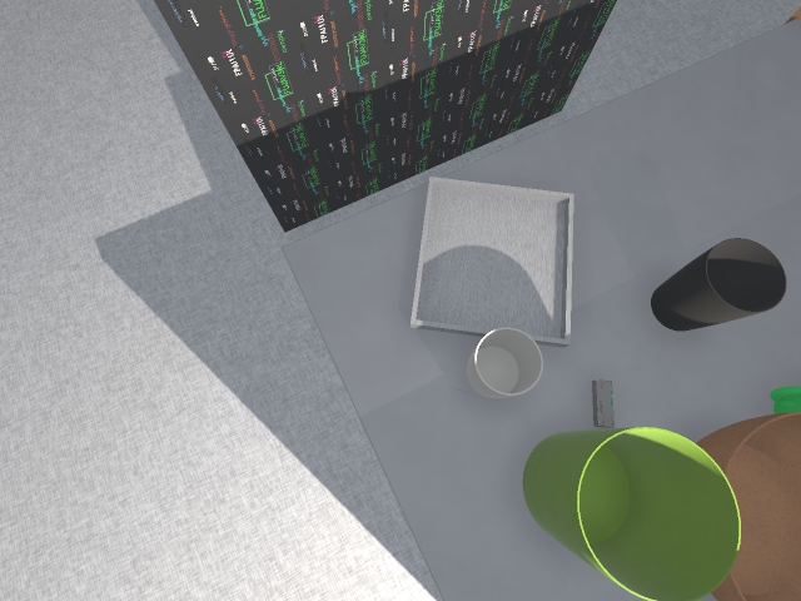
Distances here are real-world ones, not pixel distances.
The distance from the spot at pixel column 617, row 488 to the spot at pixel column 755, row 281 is 29 cm.
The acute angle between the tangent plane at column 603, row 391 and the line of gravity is 88 degrees.
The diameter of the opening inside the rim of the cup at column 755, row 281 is 8 cm.
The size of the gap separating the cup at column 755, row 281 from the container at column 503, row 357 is 19 cm.
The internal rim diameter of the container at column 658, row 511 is 13 cm.
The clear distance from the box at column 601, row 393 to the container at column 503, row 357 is 9 cm.
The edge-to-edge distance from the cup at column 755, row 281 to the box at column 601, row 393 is 11 cm.
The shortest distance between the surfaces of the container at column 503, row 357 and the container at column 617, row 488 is 6 cm.
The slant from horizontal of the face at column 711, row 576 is 90 degrees.
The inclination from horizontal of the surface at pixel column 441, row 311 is 0 degrees.
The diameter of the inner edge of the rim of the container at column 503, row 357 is 7 cm.
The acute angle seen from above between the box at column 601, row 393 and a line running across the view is 86 degrees.
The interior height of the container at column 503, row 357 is 8 cm.
